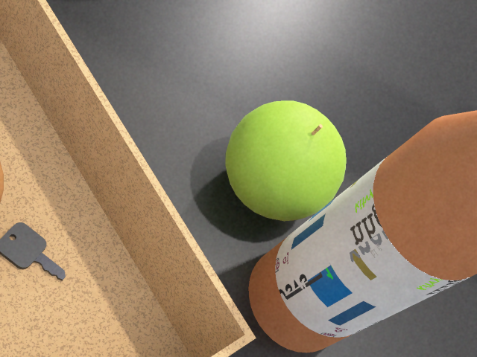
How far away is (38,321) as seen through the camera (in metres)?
0.411

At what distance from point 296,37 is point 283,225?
0.183 meters

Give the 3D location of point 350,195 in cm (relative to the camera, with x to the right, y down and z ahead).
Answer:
(6.1, 1.0, 38.8)

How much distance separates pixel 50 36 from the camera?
42.8 centimetres

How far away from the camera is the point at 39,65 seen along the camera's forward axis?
453 mm

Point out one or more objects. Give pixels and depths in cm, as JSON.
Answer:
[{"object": "key", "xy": [27, 250], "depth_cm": 42.4}]

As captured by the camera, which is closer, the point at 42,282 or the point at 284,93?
the point at 42,282

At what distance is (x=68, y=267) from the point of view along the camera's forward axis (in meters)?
0.434

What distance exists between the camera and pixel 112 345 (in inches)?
16.66

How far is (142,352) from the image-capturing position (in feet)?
1.407

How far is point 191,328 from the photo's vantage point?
0.427 meters

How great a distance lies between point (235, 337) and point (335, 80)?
11.40 inches

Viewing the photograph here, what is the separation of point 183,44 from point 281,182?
0.162 metres

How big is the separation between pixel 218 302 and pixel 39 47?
0.195 metres

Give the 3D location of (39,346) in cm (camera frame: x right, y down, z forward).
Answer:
(-11.3, 9.6, 40.5)

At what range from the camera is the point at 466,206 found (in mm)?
318

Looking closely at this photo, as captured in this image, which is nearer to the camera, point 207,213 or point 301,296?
point 301,296

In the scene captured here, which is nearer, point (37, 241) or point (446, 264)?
point (446, 264)
